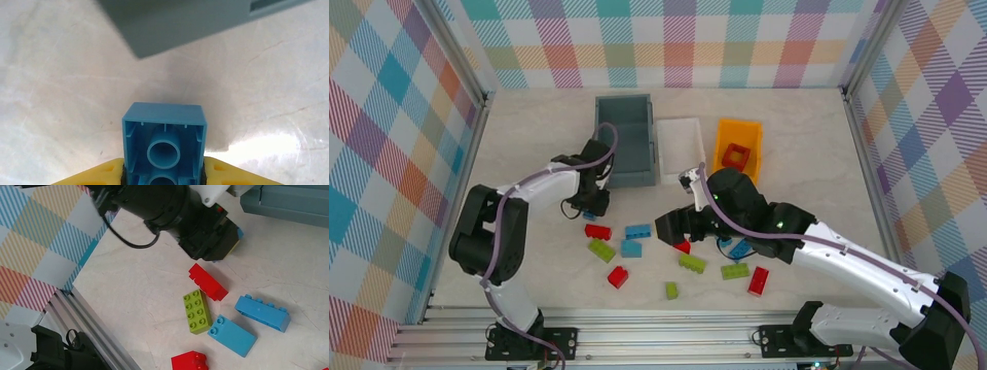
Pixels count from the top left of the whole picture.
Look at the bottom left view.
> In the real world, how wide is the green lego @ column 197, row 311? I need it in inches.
Around 1.4 inches, I'd say.
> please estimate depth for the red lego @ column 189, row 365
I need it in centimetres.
The red lego @ column 189, row 365 sits about 31.0 centimetres away.
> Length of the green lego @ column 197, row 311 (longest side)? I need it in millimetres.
66 millimetres.
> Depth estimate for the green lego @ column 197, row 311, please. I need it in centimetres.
Its depth is about 34.4 centimetres.
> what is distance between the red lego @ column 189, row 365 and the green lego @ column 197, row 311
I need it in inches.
Roughly 3.2 inches in a straight line.
